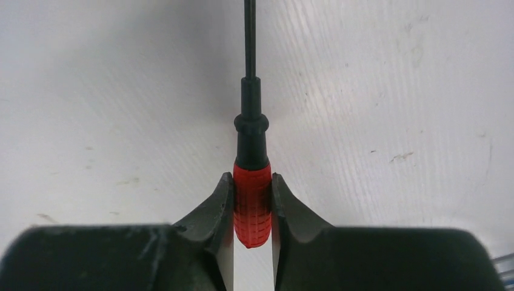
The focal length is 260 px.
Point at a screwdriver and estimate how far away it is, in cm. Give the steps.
Pixel: (252, 168)
Edge pixels: (234, 124), (268, 124)
Size in pixels = 268 - 234 = 34 px
Physical size ~ 1.7 cm
Distance from the camera = focal length * physical size / size in pixels = 260 * 1.7 / 34 = 13.0 cm
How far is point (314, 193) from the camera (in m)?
0.22
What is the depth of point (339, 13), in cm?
15.2
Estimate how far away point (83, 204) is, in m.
0.21
